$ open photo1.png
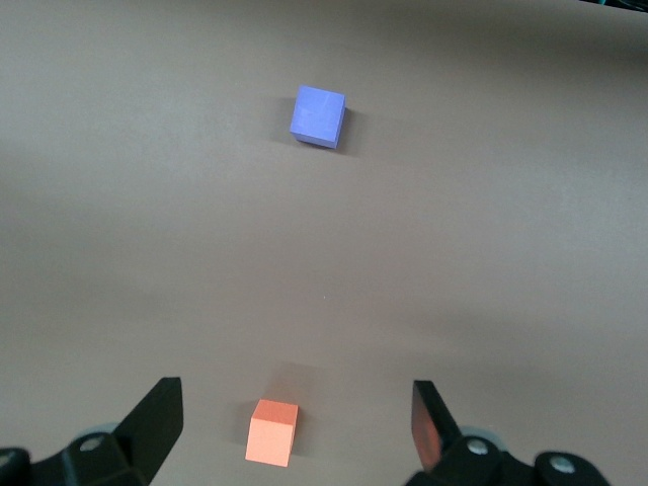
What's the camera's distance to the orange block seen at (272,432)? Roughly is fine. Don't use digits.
Fifty-four centimetres
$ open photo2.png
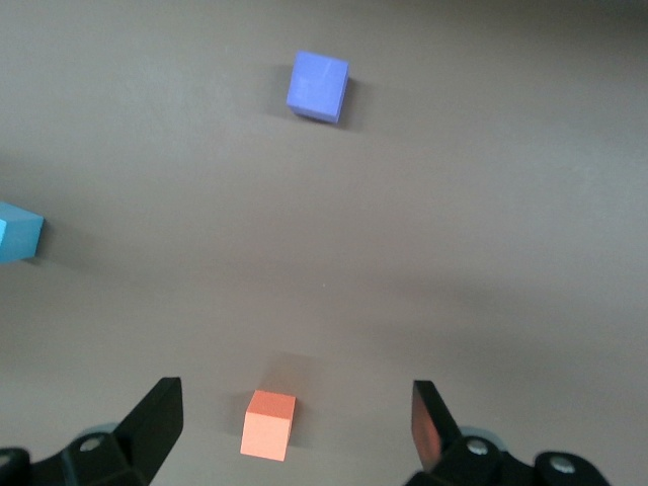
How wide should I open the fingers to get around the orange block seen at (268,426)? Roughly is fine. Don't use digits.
Six centimetres
